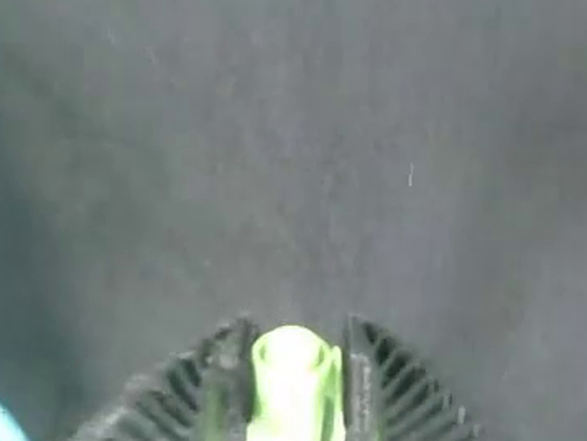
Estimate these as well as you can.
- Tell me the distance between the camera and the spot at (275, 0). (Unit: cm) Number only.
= 20.1
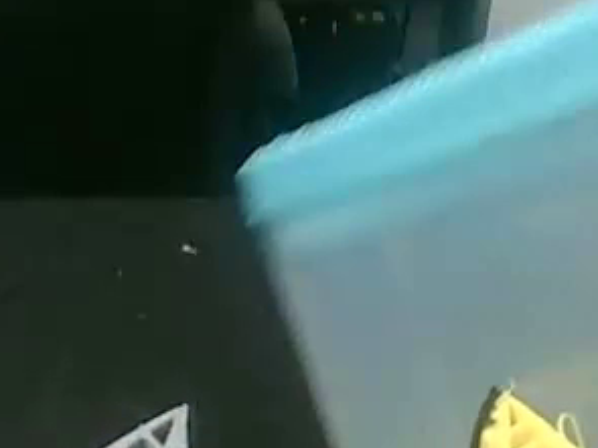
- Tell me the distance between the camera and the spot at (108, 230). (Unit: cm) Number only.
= 50.1
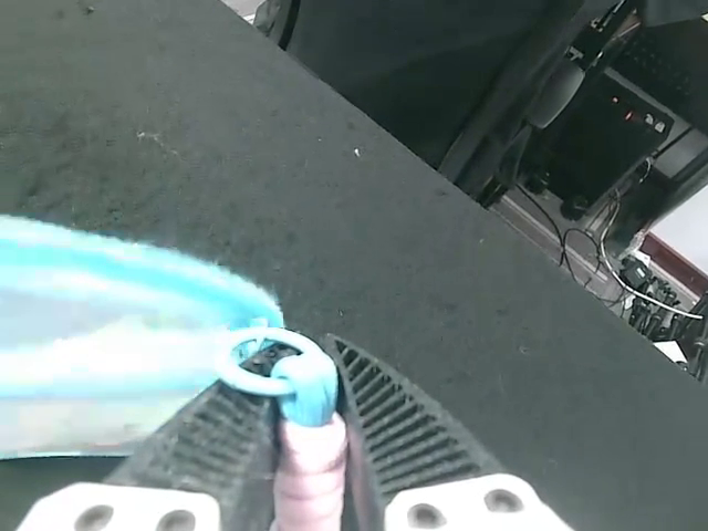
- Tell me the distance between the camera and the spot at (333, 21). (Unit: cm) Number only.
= 65.0
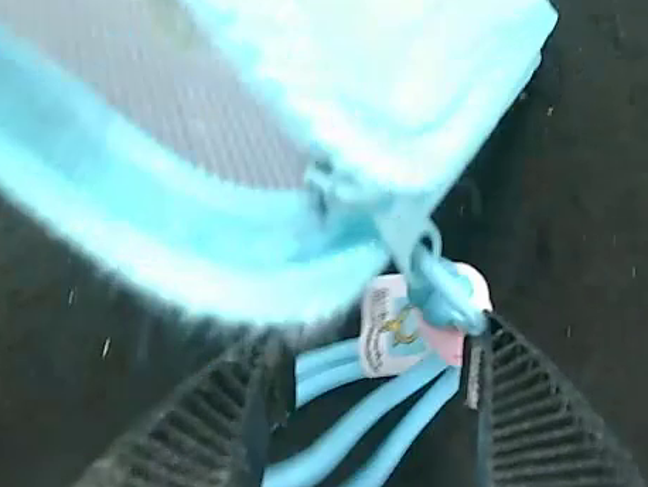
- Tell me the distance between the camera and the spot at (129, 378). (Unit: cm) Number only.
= 18.6
